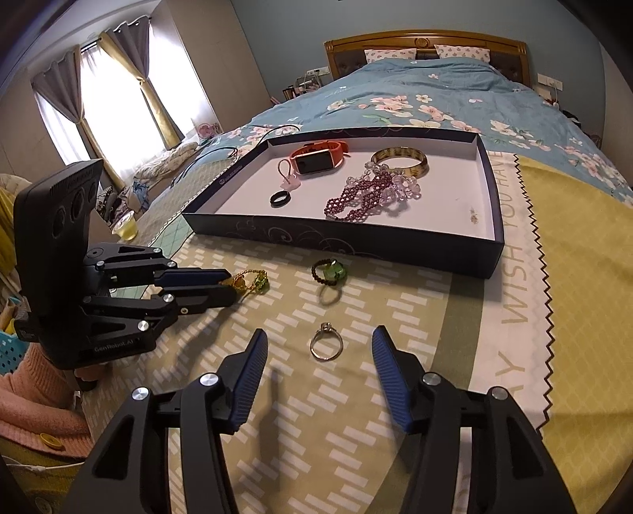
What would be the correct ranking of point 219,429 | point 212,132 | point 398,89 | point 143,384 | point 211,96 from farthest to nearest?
point 212,132 > point 211,96 > point 398,89 > point 143,384 > point 219,429

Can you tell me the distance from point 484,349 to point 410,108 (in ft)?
2.344

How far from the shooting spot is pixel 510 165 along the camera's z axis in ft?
0.616

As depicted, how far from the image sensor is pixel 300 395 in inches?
4.67

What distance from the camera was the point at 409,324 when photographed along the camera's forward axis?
12.8 centimetres

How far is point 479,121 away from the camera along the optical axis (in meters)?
0.507

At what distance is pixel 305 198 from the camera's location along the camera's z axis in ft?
0.779

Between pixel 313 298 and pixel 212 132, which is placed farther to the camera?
pixel 212 132

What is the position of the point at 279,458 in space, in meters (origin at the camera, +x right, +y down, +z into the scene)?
(-0.020, 0.095, 0.097)

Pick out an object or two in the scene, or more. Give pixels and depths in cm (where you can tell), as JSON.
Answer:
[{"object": "purple bead bracelet", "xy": [362, 199]}, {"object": "black ring", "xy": [281, 197]}, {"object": "amber bangle", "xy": [400, 161]}, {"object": "floral blue quilt", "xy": [435, 99], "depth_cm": 63.6}, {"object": "silver ring", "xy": [326, 345]}, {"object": "orange smartwatch", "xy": [316, 159], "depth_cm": 25.4}]

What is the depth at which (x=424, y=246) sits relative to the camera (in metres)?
0.135

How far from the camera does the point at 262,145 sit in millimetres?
328

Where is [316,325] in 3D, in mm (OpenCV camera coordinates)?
(-1, 31, 145)

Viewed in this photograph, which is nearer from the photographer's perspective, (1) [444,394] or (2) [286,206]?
(1) [444,394]

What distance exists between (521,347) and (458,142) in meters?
0.230

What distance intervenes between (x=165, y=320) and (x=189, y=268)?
0.176ft

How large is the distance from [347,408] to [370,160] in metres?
0.253

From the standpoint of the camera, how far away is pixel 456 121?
0.473 meters
